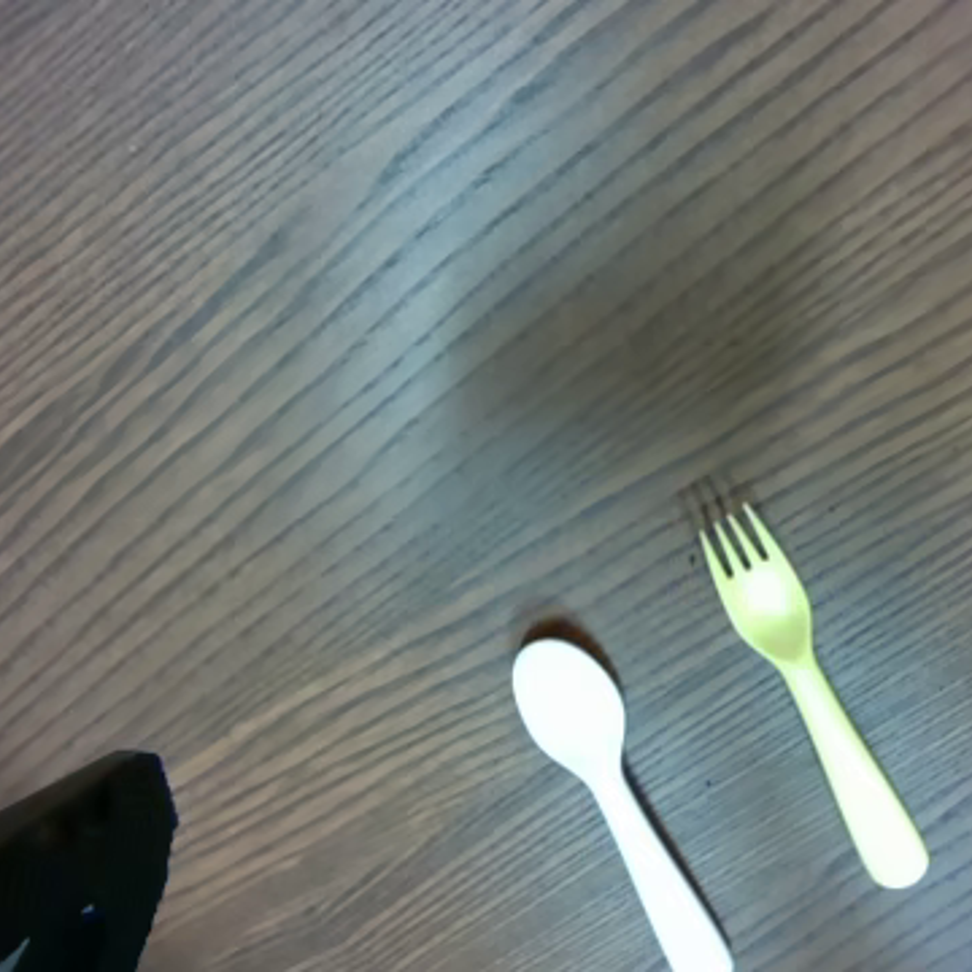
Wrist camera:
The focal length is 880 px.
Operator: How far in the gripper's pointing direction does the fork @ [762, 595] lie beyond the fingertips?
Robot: 0.169 m
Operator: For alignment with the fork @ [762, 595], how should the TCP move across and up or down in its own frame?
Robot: 0.060 m right; 0.078 m down
